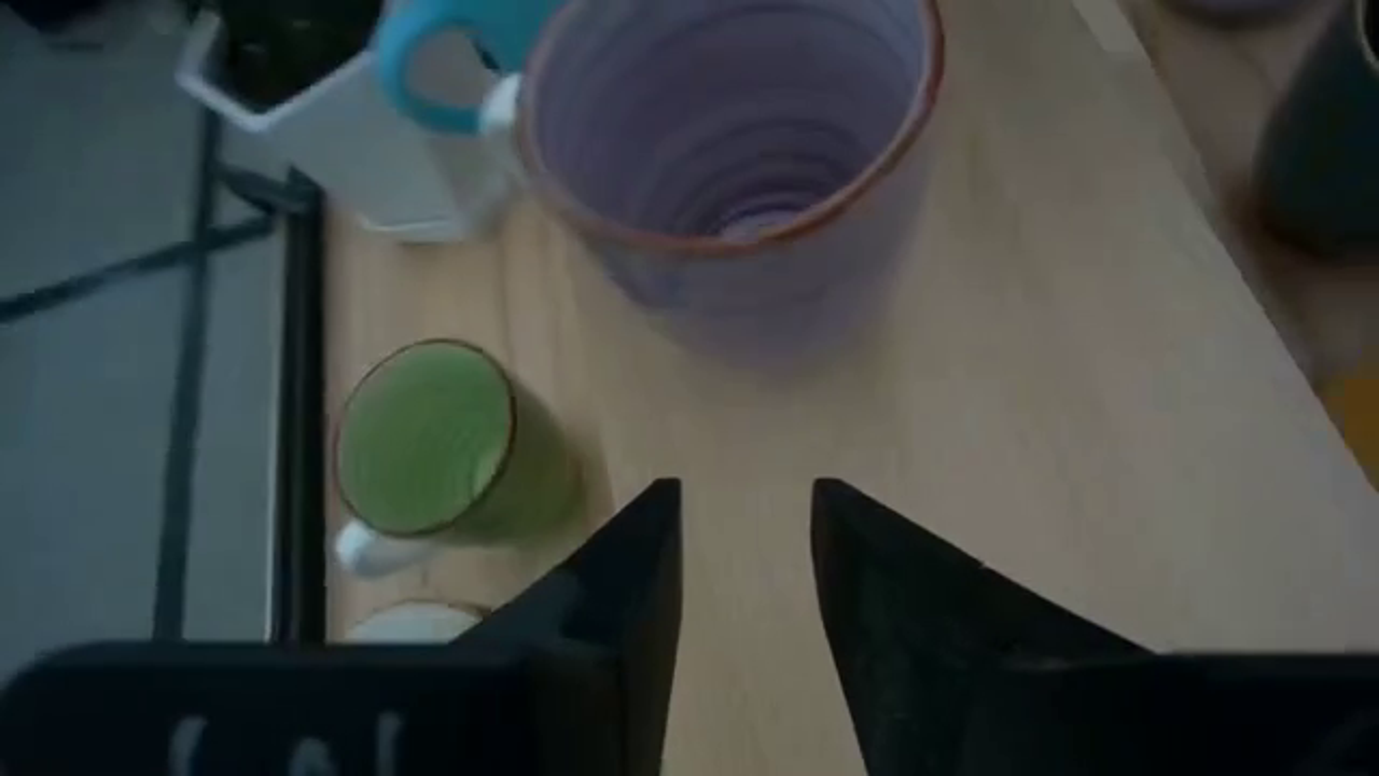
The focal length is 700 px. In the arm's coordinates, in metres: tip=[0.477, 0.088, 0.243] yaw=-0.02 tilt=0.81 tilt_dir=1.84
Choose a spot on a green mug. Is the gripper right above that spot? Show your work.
Green mug: pixel (442, 440)
Spot straight below the gripper: (827, 595)
Offset right in the picture ≈ -0.161 m
Offset up in the picture ≈ 0.075 m
Picture right, in the arm's axes = (cos(yaw), sin(yaw)) = (cos(-0.02), sin(-0.02)) = (1.000, -0.020)
Picture up, in the arm's axes = (-sin(yaw), cos(yaw)) = (0.020, 1.000)
Move = offset right * picture right + offset up * picture up = -0.161 * (1.000, -0.020) + 0.075 * (0.020, 1.000) = (-0.160, 0.078) m
New position = tip + move = (0.477, 0.088) + (-0.160, 0.078) = (0.317, 0.166) m
Distance to move = sqrt((-0.160)^2 + 0.078^2) = 0.178 m
Lined up (within 0.02 m)? 0.178 >= 0.02, so no
